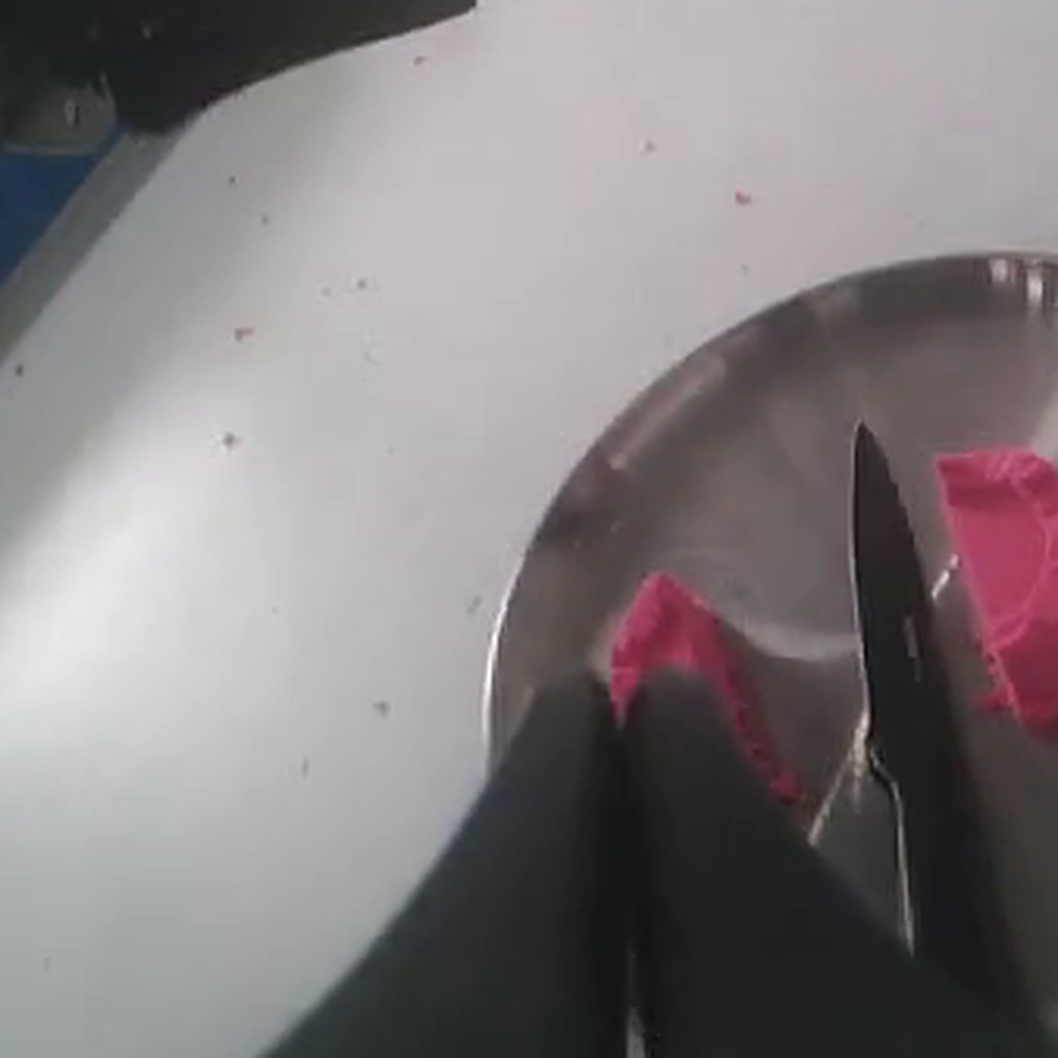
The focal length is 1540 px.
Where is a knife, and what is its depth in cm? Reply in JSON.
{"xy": [950, 909], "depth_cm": 39.0}
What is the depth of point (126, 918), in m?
0.499
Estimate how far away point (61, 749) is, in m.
0.557
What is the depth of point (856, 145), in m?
0.590
